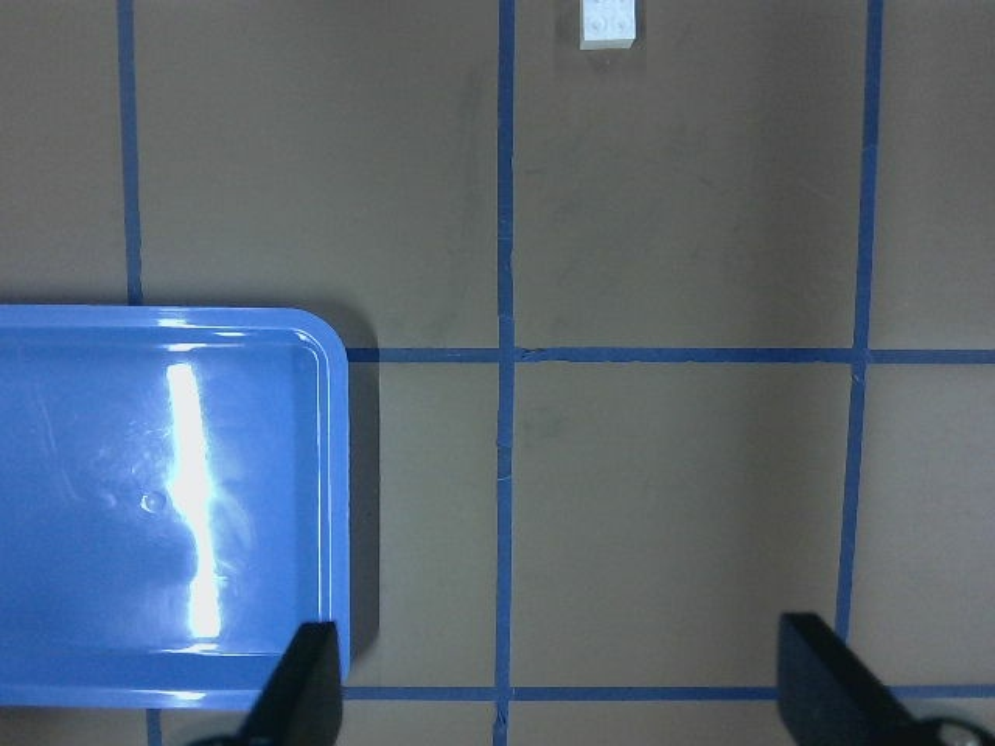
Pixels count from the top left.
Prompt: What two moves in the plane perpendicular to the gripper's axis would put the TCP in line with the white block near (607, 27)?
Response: Right by 0.052 metres and up by 0.237 metres

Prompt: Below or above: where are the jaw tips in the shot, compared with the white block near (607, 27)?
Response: Below

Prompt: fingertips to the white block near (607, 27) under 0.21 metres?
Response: No

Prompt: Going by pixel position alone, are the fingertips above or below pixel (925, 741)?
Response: Above

